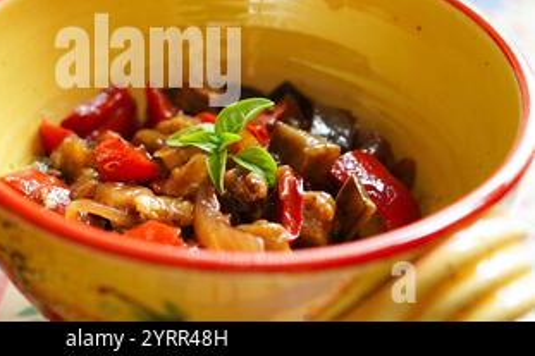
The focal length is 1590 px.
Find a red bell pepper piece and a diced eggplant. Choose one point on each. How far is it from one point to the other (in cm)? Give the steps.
Red bell pepper piece: at (379, 188), depth ≈ 45.0 cm
Diced eggplant: at (305, 153), depth ≈ 45.5 cm
Difference in the image plane ≈ 2.3 cm
Depth difference = 45.5 − 45.0 = 0.5 cm
Distance = √(difference in the image plane² + depth difference²) = √(2.3² + 0.5²) = 2.4 cm
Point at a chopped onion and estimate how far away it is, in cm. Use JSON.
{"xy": [98, 212], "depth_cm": 43.1}
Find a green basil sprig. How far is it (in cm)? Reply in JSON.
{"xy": [227, 138], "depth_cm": 43.3}
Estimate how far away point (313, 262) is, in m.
0.375
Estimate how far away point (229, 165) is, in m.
0.446
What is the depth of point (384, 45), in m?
0.485
